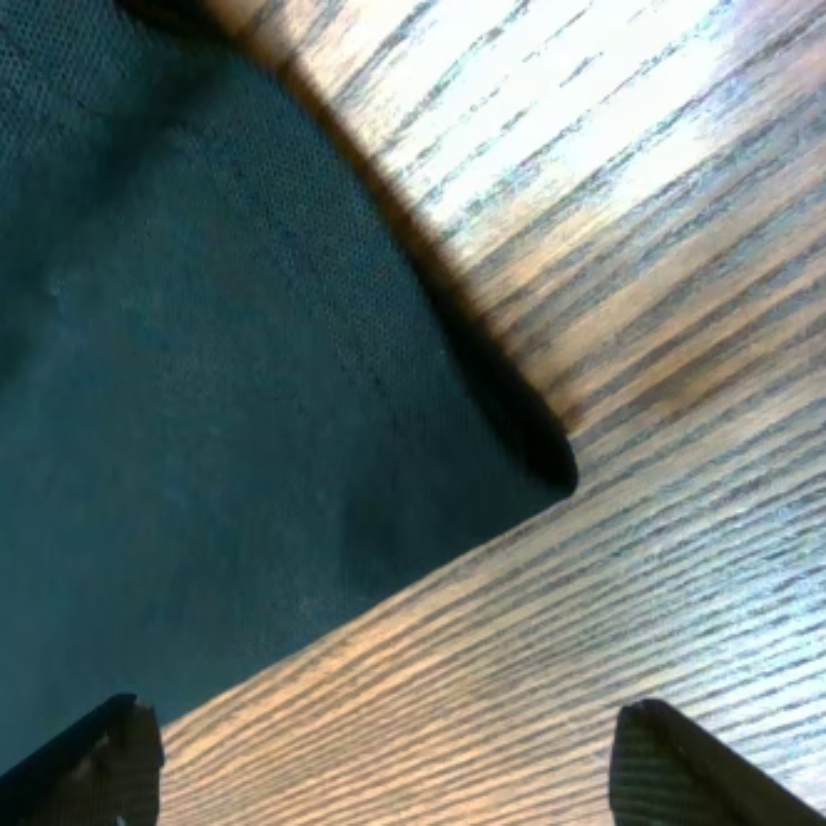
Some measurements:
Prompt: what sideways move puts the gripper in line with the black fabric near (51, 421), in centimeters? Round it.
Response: Left: 7cm.

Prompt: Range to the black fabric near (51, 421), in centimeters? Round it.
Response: 17cm.

